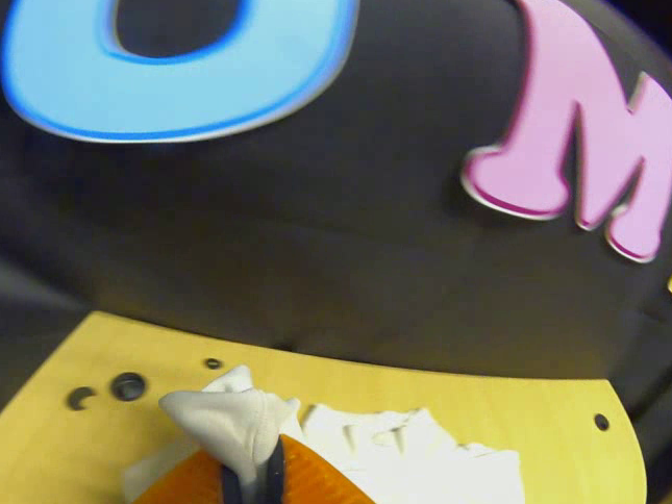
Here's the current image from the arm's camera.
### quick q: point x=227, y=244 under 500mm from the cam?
Yes

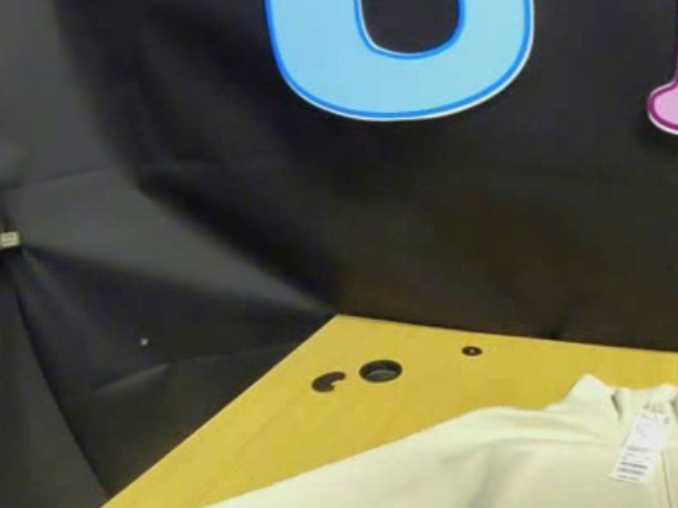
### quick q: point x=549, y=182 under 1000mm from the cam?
Yes

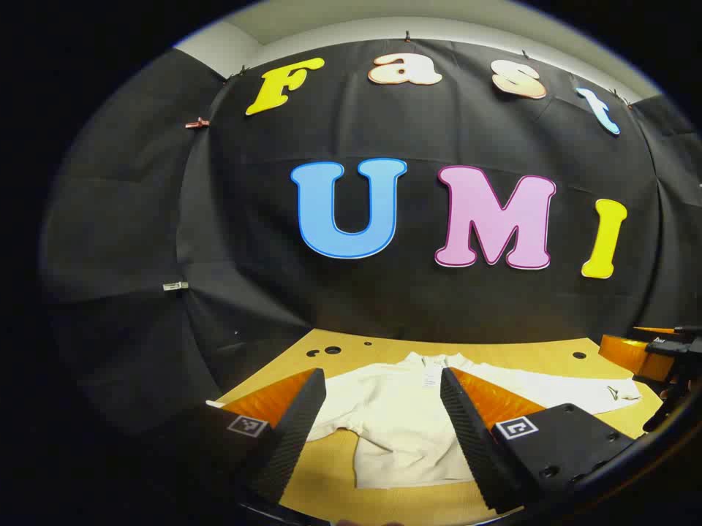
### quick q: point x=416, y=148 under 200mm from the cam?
No

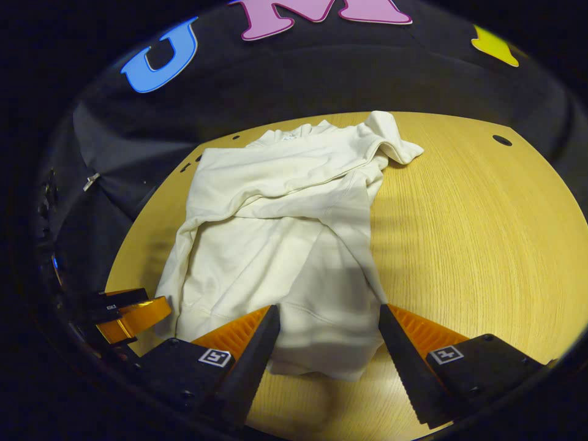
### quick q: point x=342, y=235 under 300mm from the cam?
Yes

